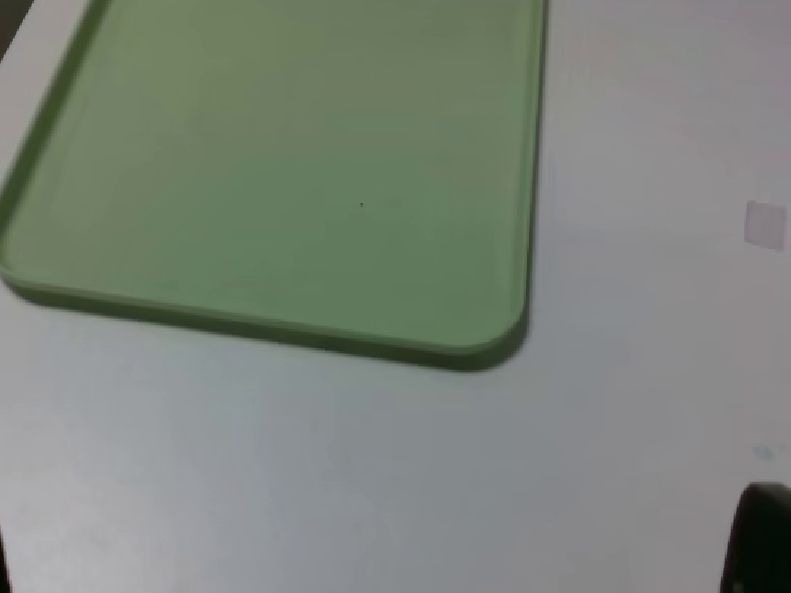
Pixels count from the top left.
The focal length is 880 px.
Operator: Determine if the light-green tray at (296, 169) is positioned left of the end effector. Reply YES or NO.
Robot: YES
